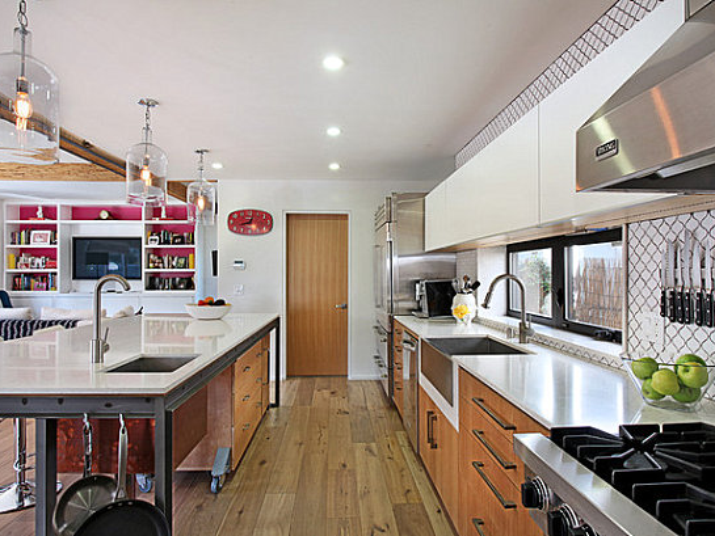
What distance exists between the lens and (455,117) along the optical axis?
11.1 feet

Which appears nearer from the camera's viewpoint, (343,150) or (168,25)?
(168,25)

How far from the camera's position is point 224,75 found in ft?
8.81

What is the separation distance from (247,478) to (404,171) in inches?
144

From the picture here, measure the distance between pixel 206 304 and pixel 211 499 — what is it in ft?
5.11

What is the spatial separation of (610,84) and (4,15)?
258 cm

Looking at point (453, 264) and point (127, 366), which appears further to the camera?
point (453, 264)

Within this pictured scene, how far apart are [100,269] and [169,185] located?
2.48m

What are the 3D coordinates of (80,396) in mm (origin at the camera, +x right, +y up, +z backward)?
(-1018, -473, -1637)

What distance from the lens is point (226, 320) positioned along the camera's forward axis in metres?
3.89

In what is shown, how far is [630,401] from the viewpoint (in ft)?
4.60

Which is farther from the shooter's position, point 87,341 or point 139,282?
point 139,282

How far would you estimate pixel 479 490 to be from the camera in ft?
5.61

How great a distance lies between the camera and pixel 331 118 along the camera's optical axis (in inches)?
135

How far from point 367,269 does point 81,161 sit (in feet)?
11.8

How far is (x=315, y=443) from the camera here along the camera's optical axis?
11.3ft

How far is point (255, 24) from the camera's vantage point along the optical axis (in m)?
2.11

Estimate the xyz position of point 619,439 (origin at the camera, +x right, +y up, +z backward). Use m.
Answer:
(0.62, -0.41, -1.03)

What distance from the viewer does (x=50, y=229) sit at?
7.82 m

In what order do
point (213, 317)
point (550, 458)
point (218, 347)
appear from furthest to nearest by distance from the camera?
point (213, 317), point (218, 347), point (550, 458)

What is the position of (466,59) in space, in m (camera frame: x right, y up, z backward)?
(0.60, 1.15, -2.43)

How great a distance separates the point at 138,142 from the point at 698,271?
428 cm

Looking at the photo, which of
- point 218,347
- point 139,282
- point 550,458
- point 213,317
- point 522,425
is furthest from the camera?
point 139,282
